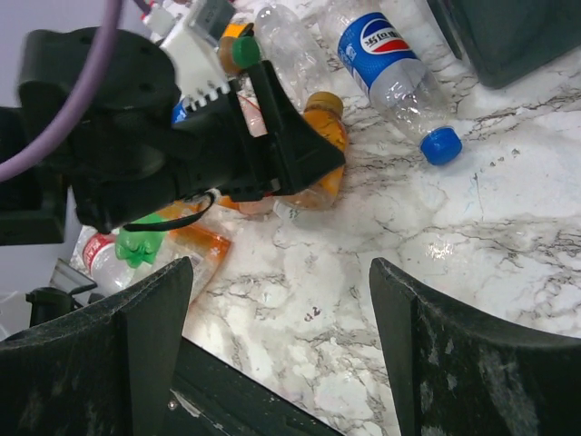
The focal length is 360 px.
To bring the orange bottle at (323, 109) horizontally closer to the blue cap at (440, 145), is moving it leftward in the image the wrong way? Yes
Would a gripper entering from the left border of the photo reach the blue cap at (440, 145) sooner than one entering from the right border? No
